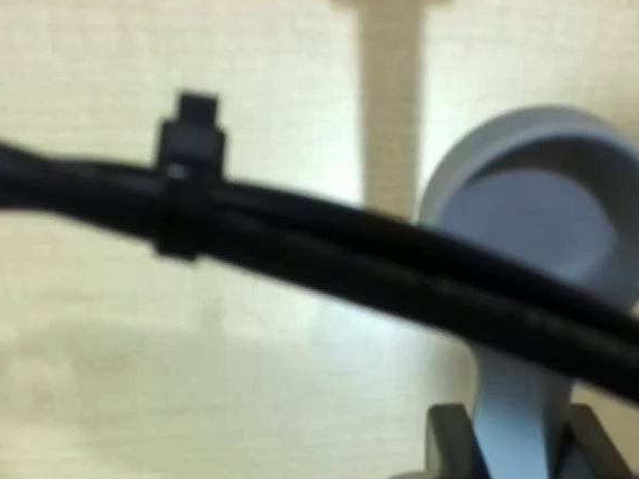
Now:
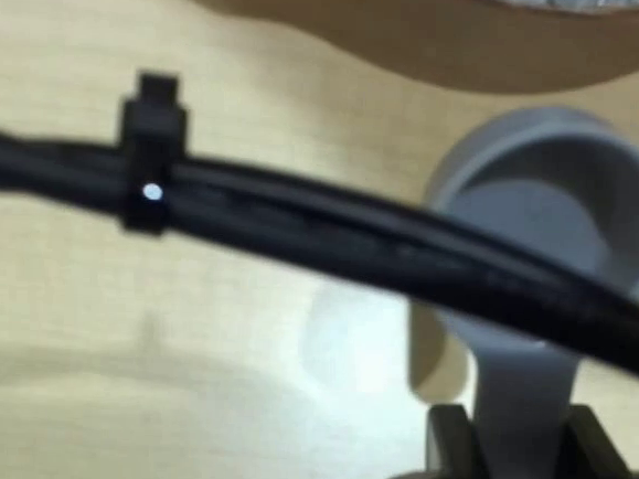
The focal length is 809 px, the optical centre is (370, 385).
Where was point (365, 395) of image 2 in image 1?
[301, 141]
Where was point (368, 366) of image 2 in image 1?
[297, 108]
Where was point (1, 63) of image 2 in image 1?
out of view
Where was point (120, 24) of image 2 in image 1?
out of view
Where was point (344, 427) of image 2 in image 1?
[286, 179]
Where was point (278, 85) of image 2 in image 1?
out of view
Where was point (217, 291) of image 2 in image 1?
[133, 41]
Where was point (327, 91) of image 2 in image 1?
out of view
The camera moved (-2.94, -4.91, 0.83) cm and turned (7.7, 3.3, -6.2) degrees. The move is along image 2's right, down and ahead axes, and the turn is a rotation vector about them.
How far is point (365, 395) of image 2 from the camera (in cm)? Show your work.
Same point in image 1: (301, 141)
Lens distortion: small
Without the rotation = (301, 141) rotated by (-7.7, -3.3, 6.2) degrees = (277, 246)
Parallax in y = 246 - 395 = -149 px
Pixels from centre = 246 - 385 = -139 px
Depth = (focal length * move down - pixels from centre * move ahead) / parallax = (809 * (-4.91) - (-139) * 0.83) / (-149) = (-3972.19 - (-115.37)) / (-149) = -3856.82 / (-149) = 25.9 cm
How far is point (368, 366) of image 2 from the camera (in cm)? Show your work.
Same point in image 1: (297, 108)
Lens distortion: small
Without the rotation = (297, 108) rotated by (-7.7, -3.3, 6.2) degrees = (277, 215)
Parallax in y = 215 - 366 = -151 px
Pixels from centre = 215 - 385 = -170 px
Depth = (focal length * move down - pixels from centre * move ahead) / parallax = (809 * (-4.91) - (-170) * 0.83) / (-151) = (-3972.19 - (-141.1)) / (-151) = -3831.09 / (-151) = 25.4 cm
